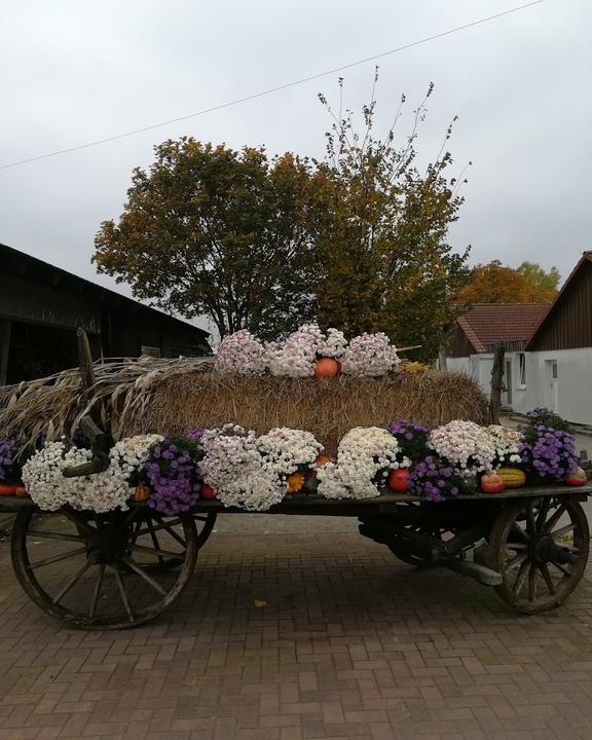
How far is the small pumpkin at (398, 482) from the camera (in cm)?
367.8
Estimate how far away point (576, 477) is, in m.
3.943
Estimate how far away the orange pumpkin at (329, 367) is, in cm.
396.5
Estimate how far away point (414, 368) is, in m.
4.117
